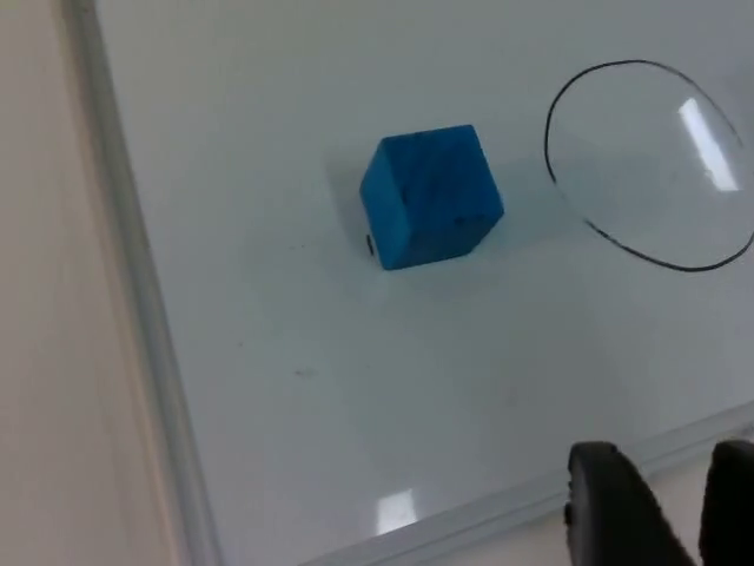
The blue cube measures 0.07 m across.
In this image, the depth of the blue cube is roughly 0.33 m.
